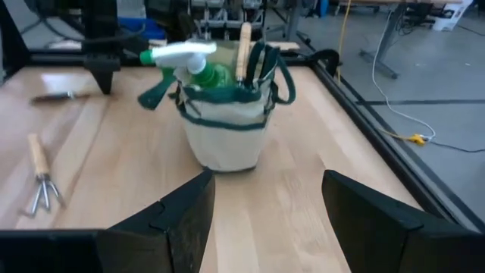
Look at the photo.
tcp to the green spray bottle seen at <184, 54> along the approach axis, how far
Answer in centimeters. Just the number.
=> 22.8
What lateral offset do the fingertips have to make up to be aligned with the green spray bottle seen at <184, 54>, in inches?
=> left by 3.4
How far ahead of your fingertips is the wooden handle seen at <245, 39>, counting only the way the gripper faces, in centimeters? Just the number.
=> 32.3
